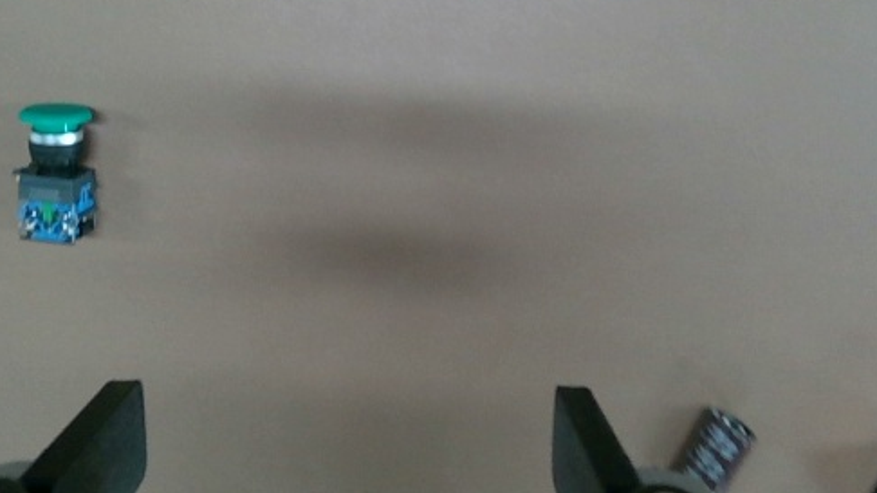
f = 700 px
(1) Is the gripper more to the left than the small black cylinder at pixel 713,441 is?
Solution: Yep
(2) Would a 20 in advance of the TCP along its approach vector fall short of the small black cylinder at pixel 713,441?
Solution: Nope
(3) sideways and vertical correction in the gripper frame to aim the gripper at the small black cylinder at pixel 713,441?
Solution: Right by 8.2 in, down by 6.0 in
